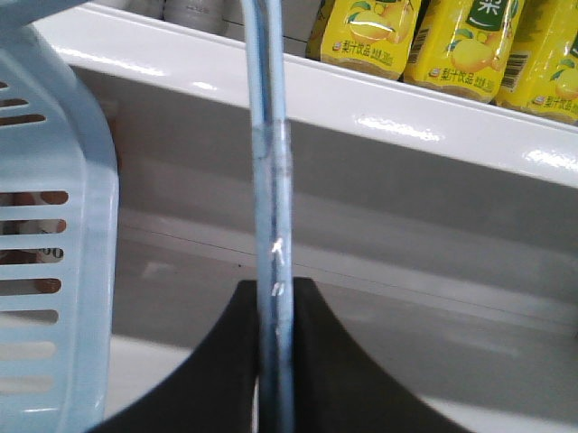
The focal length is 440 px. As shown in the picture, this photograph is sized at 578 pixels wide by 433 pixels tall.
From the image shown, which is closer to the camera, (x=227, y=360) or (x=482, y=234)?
(x=227, y=360)

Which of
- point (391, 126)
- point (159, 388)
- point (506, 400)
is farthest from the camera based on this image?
point (506, 400)

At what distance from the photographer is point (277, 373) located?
0.318 feet

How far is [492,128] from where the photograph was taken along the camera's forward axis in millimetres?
239

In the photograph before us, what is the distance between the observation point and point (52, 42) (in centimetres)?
21.7

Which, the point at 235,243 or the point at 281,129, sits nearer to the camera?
the point at 281,129

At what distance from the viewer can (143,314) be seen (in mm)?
478

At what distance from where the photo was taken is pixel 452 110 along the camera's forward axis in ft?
0.777

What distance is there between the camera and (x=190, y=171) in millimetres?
535

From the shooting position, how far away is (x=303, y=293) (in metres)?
0.103

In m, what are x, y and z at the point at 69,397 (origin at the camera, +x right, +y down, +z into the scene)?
(-0.112, 0.107, 0.243)

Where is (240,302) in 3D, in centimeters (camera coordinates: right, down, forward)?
(-0.8, 2.3, 10.0)

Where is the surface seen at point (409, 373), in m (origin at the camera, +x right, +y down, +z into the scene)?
(0.145, 0.194, 0.501)

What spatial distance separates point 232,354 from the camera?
80mm

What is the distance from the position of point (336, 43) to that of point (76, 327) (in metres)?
0.235

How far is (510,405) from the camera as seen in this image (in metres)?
0.481

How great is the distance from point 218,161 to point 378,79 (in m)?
0.316

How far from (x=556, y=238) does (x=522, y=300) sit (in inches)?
4.33

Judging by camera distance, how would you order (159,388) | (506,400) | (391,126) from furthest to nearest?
(506,400) > (391,126) > (159,388)

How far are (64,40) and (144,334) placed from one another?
0.313m

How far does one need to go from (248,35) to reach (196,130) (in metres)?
0.416

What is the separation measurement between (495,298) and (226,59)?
1.878ft
